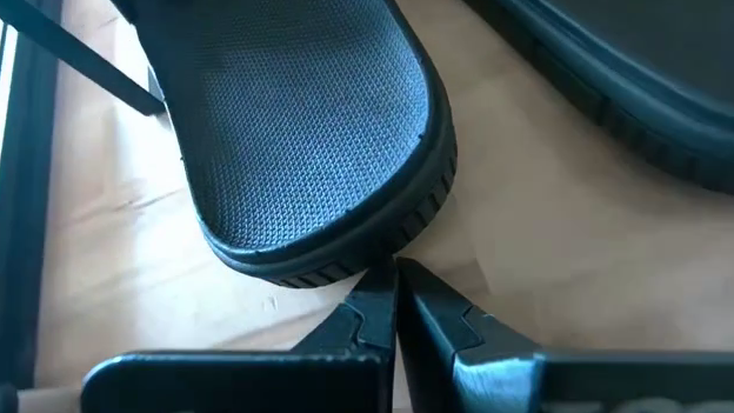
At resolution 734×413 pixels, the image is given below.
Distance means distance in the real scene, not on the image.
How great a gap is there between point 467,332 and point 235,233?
2.42 inches

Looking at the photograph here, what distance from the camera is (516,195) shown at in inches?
4.22

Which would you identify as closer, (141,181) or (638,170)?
(638,170)

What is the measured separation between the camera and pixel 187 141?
0.12m

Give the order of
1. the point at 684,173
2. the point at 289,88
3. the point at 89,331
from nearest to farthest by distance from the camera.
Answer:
the point at 684,173
the point at 289,88
the point at 89,331

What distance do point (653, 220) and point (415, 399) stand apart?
0.240 ft

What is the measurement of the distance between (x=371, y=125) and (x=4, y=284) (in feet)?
0.55

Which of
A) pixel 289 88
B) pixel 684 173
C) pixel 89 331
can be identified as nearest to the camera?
pixel 684 173

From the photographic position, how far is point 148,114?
0.17 meters

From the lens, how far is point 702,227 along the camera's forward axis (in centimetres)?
9.1

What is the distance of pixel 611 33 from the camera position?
0.09 m

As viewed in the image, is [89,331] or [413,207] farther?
[89,331]

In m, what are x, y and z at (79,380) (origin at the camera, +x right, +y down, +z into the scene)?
(-0.106, 0.064, 0.138)

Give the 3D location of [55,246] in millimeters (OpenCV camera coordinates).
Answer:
(-135, 17, 163)

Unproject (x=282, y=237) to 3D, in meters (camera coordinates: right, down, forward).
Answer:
(-0.020, 0.007, 0.092)

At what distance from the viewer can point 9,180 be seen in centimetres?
17.4

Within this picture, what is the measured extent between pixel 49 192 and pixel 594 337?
22.5 centimetres

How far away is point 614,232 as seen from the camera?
97 mm

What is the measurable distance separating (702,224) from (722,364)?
7.4 centimetres

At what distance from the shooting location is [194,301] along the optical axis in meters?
0.13

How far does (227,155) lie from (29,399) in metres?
0.12

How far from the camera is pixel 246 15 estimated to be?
13.0 cm

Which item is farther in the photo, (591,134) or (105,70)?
(105,70)
